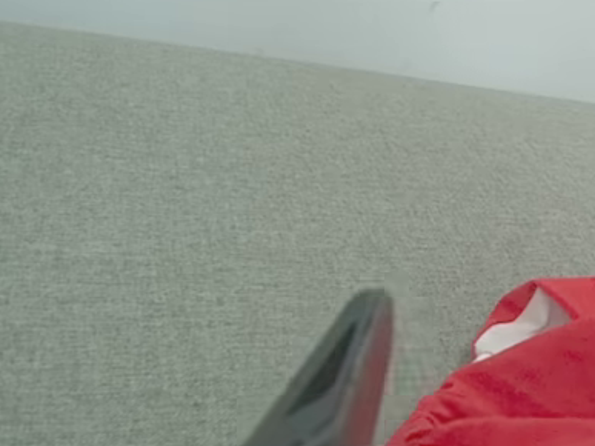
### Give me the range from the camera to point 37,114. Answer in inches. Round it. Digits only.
13

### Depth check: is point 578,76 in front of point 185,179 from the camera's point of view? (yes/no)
No.

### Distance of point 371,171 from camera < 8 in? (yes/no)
No.

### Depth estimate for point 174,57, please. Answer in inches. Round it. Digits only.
16

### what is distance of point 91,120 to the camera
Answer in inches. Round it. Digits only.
13

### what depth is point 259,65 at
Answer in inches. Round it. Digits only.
16

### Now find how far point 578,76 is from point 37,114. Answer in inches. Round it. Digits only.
19

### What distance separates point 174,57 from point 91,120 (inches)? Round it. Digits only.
3

